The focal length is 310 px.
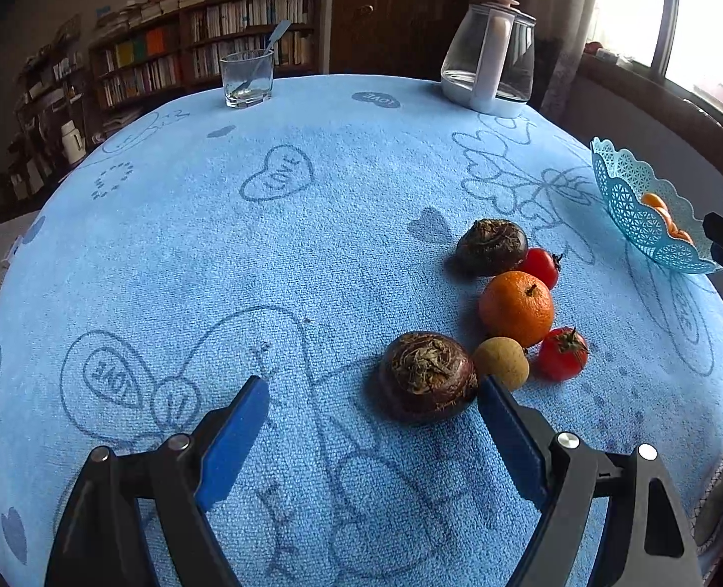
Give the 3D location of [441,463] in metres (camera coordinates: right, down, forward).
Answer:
(0.032, 0.068, 0.107)

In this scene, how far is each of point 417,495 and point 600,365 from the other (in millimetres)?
130

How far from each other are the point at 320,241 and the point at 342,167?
0.09 metres

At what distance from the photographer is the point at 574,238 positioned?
0.21 m

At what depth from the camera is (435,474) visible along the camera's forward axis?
0.342 feet

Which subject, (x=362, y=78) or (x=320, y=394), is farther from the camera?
(x=362, y=78)

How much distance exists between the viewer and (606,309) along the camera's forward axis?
164mm

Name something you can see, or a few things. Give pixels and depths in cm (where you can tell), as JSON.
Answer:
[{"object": "round table", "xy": [286, 275], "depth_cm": 16.6}, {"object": "small tan fruit", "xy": [502, 363], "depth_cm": 11.9}, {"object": "drinking glass", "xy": [247, 79]}]

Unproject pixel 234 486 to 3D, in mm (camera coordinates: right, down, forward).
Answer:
(-50, 75, 96)

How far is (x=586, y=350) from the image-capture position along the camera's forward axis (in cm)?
11.8

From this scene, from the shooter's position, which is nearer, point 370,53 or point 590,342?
point 590,342

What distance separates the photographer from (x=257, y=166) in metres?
0.23

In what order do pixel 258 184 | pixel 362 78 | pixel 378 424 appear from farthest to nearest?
pixel 362 78
pixel 258 184
pixel 378 424

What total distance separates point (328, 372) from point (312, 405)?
0.056 feet

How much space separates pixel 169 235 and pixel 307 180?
11.1 cm

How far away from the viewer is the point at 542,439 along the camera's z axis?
0.07 metres

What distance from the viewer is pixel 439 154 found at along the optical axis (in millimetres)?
268

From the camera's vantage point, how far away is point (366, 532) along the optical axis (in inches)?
3.51
